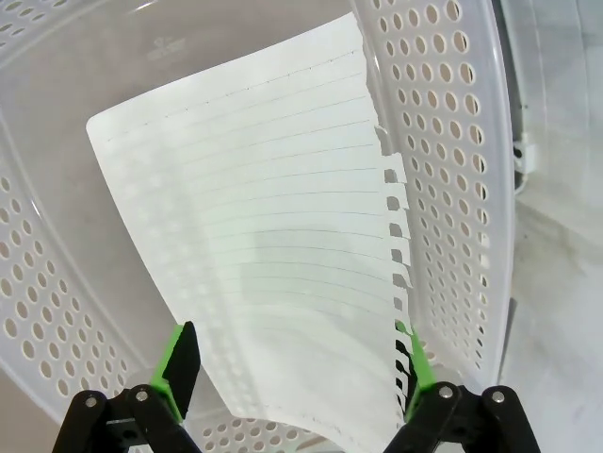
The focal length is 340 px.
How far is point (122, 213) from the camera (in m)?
0.150
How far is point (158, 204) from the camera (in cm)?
14.9
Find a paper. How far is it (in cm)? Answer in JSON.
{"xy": [246, 170], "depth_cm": 15.2}
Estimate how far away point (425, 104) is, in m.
0.136
